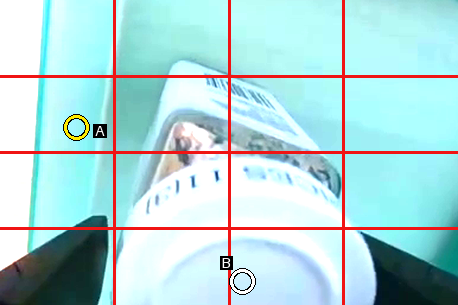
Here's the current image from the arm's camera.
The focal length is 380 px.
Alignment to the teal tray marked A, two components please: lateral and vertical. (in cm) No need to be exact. Left: 5 cm, up: 1 cm
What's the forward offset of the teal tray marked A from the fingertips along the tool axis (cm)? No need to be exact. 7 cm
